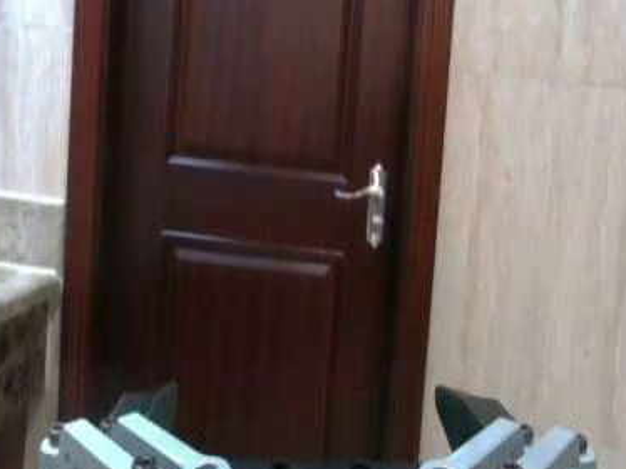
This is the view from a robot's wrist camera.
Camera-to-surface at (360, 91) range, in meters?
1.24 m
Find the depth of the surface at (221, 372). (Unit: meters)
1.27 m
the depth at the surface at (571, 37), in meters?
1.16 m
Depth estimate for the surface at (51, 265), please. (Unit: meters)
1.13 m
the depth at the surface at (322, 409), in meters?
1.28 m
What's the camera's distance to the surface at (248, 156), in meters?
1.24 m
